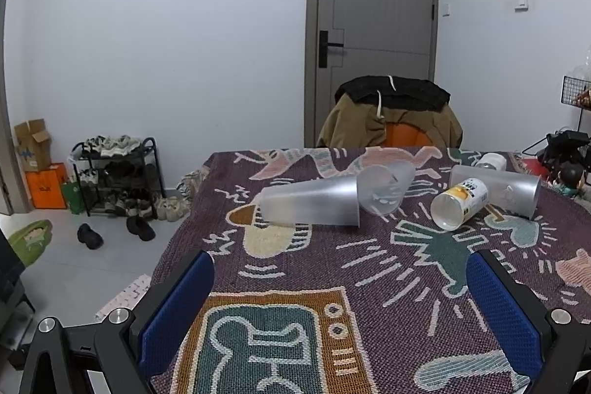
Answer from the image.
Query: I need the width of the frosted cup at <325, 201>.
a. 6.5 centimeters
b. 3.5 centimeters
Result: a.
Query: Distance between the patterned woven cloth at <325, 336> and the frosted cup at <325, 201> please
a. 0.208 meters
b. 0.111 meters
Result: a.
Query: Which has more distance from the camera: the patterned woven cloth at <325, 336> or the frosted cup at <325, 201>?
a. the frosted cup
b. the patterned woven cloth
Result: a.
